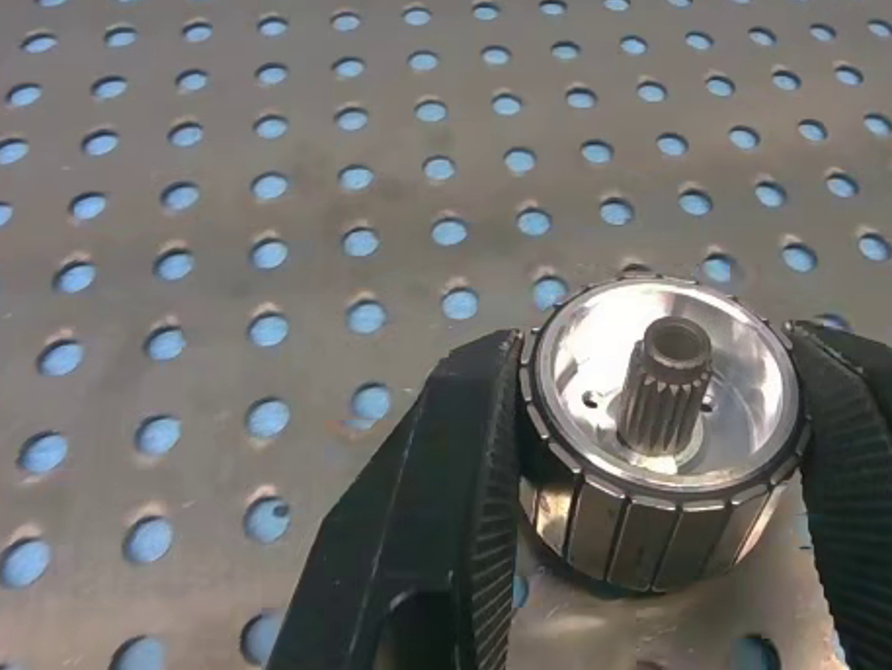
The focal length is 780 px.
The true width of the metal roller is 33 mm.
The range from the camera to the steel tray is 185 mm.
A straight line from the steel tray to the metal roller would be 120 mm long.
